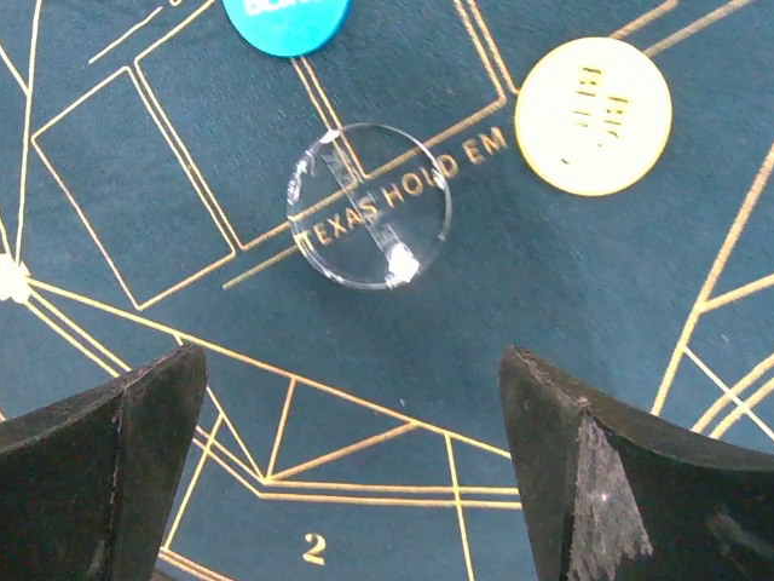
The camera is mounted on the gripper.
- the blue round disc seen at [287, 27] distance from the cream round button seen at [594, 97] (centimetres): 11.1
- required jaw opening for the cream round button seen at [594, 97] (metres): 0.051
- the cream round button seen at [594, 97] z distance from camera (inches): 6.9
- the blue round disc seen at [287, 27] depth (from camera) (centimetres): 18.9
